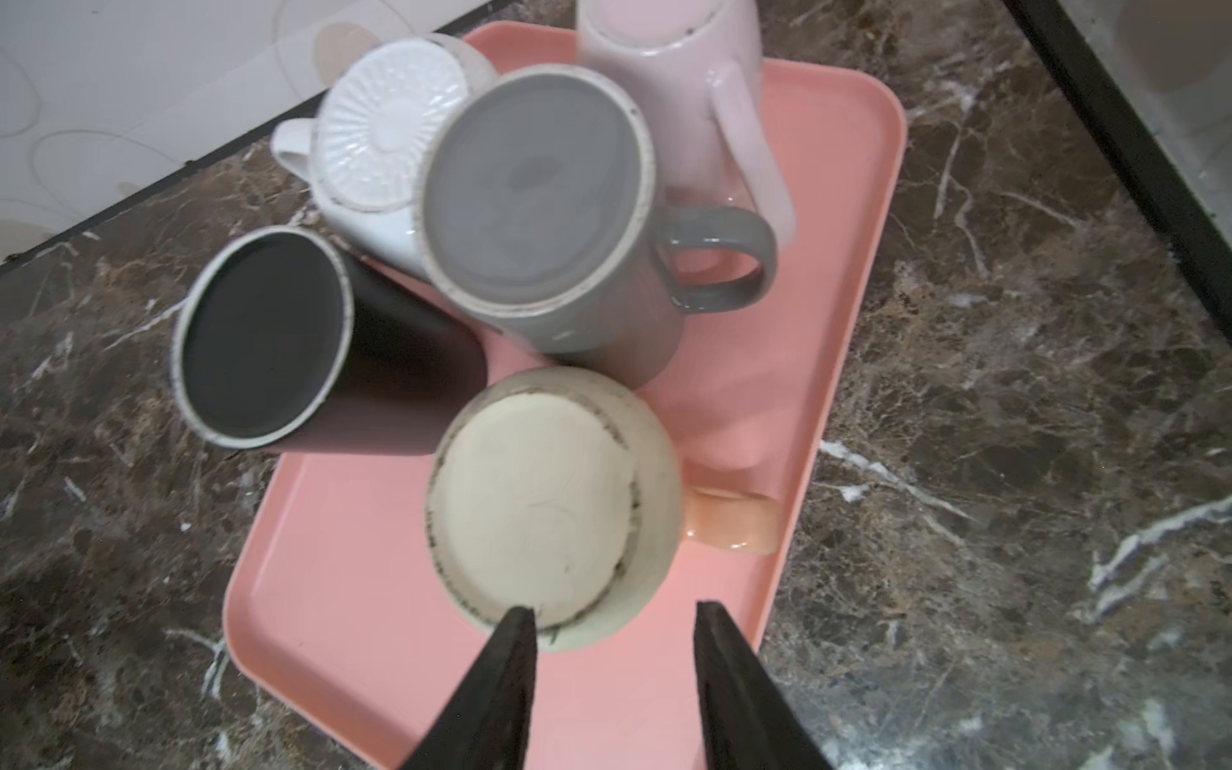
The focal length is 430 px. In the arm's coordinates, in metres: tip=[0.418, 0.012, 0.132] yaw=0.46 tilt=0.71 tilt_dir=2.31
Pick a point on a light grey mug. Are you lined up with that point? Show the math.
Light grey mug: pixel (549, 231)
Spot straight below the gripper: (631, 596)
Offset right in the picture ~ -0.017 m
Offset up in the picture ~ 0.093 m
Picture right, in the arm's axes = (cos(yaw), sin(yaw)) = (cos(0.46), sin(0.46)) = (0.896, 0.444)
Picture up, in the arm's axes = (-sin(yaw), cos(yaw)) = (-0.444, 0.896)
Move = offset right * picture right + offset up * picture up = -0.017 * (0.896, 0.444) + 0.093 * (-0.444, 0.896) = (-0.057, 0.076) m
Goal = tip + move = (0.418, 0.012) + (-0.057, 0.076) = (0.361, 0.088) m
Length of the move = sqrt((-0.057)**2 + 0.076**2) = 0.095 m
Lined up (within 0.02 m)? 0.095 >= 0.02, so no
